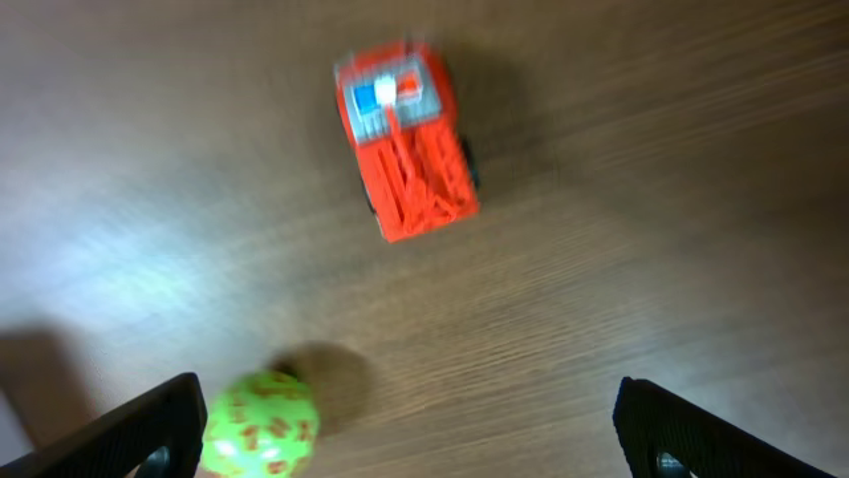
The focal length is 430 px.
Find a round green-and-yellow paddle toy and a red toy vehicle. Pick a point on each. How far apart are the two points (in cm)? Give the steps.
Round green-and-yellow paddle toy: pixel (260, 432), depth ≈ 22.6 cm
Red toy vehicle: pixel (395, 100), depth ≈ 19.0 cm
Gap across the image ≈ 17.9 cm
Depth gap = 22.6 - 19.0 = 3.6 cm
Total distance = sqrt(gap across the image^2 + depth gap^2) = sqrt(17.9^2 + 3.6^2) = 18.3 cm
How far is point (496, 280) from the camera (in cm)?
26.9
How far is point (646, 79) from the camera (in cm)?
25.0
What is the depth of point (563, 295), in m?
0.268
